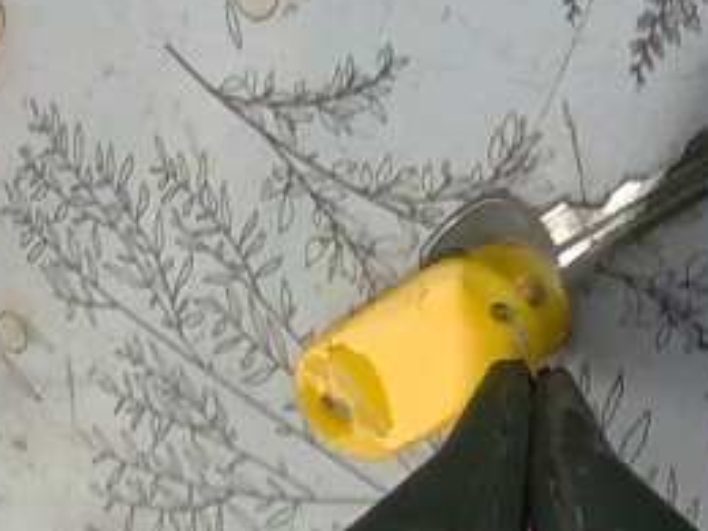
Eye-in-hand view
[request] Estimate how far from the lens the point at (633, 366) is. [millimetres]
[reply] Depth: 147 millimetres.
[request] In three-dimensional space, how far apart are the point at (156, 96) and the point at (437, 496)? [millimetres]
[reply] ~106 millimetres
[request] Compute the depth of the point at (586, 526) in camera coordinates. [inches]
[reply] It's about 3.4 inches away.
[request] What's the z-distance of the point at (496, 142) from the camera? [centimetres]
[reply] I'd say 15.0 centimetres.
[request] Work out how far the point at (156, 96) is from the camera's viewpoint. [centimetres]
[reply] Its depth is about 18.2 centimetres.
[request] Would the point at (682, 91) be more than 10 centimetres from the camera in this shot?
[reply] Yes
